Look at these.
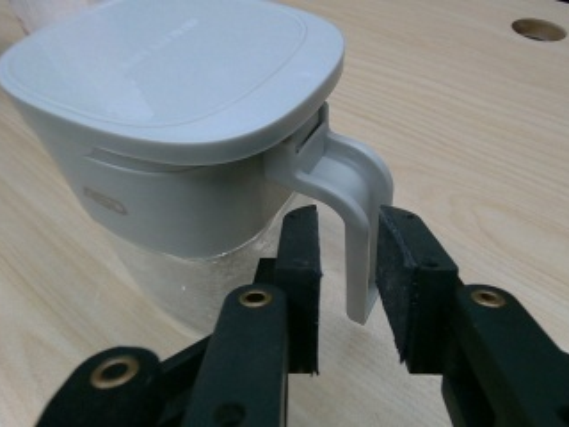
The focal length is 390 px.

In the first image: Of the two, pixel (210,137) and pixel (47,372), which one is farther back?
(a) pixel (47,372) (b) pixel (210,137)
a
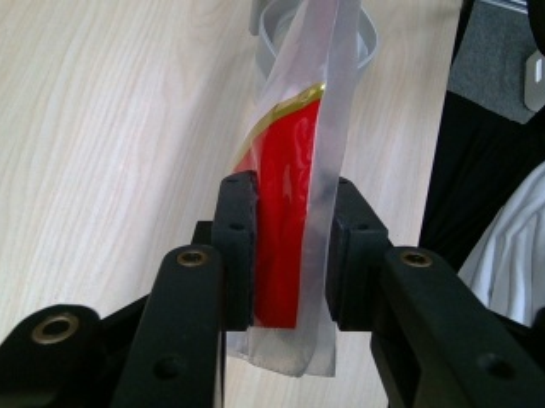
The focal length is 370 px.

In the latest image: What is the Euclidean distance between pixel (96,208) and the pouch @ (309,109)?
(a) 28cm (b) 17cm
a
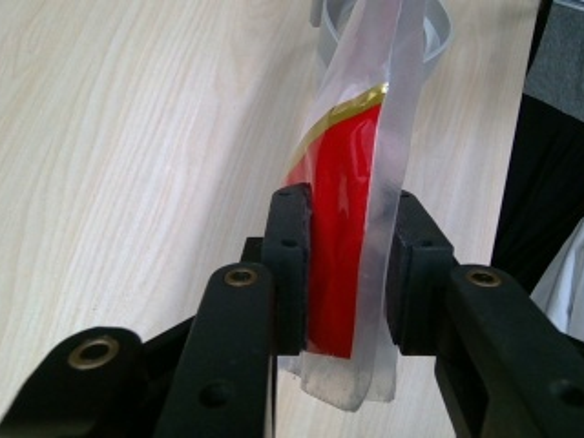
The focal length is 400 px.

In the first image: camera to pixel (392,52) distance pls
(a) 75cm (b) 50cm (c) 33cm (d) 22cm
c
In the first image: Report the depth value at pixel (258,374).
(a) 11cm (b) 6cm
b
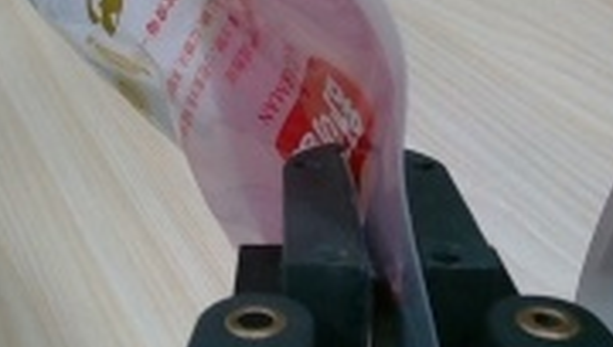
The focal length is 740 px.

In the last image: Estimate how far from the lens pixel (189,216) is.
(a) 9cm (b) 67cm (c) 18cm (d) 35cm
d
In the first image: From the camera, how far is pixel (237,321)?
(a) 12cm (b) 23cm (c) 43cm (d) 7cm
d
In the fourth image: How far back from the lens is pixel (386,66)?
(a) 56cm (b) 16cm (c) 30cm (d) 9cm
d
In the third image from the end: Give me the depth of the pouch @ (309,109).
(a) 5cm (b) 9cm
b
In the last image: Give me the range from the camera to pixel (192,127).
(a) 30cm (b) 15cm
b
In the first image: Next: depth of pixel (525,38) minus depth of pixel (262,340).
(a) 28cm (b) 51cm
a
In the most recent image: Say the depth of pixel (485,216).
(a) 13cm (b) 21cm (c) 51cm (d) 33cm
d
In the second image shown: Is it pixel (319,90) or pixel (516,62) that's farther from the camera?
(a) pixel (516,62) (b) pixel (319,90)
a
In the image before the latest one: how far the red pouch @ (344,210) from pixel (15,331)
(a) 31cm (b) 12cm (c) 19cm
a
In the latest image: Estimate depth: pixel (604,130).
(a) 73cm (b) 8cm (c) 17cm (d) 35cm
d
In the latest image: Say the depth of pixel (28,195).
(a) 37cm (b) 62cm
a
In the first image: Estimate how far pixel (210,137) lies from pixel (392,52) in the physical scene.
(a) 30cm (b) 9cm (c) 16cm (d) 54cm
a
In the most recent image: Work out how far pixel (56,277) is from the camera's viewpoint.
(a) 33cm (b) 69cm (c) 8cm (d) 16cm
a
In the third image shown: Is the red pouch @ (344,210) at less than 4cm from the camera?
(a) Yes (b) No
b
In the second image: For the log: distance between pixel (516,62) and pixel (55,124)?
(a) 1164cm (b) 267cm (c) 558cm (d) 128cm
d
